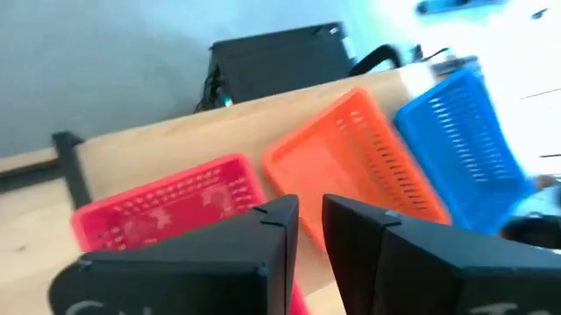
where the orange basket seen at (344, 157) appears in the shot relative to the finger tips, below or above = Above
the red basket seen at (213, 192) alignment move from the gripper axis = Left 70 mm and down 53 mm
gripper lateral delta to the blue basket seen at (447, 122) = Right 185 mm
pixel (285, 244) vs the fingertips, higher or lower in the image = Lower
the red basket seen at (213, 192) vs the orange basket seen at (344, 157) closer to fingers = The red basket
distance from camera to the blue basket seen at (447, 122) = 335 mm
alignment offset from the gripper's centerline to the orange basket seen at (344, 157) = Right 51 mm and down 39 mm
